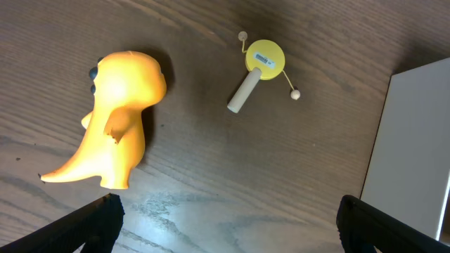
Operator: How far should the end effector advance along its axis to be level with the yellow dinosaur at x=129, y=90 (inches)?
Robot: 5.5 in along the approach axis.
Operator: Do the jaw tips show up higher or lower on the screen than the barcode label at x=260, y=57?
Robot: The jaw tips are lower in the picture.
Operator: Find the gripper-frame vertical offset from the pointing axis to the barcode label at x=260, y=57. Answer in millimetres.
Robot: You'd move 26 mm up.
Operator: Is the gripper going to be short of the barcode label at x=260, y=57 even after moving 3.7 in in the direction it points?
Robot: Yes
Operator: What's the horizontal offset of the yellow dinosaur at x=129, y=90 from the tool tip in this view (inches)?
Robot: Estimate: 3.7 in to the left.
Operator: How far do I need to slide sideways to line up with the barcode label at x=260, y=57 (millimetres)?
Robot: Approximately 41 mm to the right.
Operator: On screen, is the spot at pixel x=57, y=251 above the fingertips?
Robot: No.
